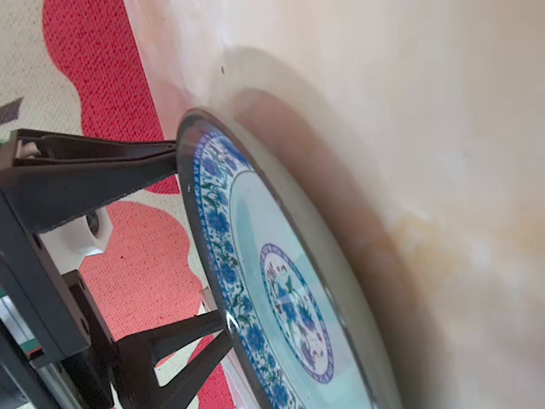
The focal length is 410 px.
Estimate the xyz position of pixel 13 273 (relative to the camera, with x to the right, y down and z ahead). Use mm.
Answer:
(-87, 23, 146)

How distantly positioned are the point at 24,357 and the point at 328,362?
0.378 feet

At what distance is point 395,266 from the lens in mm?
90

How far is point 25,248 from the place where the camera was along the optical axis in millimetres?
145

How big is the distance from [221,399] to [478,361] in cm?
49.2

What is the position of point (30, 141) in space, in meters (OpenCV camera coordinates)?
(-0.098, -0.023, 0.181)

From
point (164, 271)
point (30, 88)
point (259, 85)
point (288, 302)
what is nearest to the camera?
point (259, 85)

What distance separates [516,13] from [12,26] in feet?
1.073

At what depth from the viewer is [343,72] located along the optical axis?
0.283 ft

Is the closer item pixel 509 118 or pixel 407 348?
pixel 509 118

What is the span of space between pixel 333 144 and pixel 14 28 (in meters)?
0.286

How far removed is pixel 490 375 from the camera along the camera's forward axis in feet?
0.235

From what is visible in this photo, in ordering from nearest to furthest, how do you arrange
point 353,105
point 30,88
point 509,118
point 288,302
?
point 509,118 < point 353,105 < point 288,302 < point 30,88

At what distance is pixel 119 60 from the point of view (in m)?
0.330

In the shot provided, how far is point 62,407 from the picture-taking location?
17.2cm

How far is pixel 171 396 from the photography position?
0.198m

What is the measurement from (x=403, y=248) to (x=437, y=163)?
2.2cm

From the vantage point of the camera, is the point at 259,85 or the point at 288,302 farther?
the point at 288,302

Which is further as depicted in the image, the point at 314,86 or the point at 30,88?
the point at 30,88

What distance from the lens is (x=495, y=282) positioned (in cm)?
6.5

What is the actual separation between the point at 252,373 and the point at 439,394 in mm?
140

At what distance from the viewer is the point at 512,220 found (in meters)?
0.058

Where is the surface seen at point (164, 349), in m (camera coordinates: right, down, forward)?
(-0.061, 0.079, 0.236)
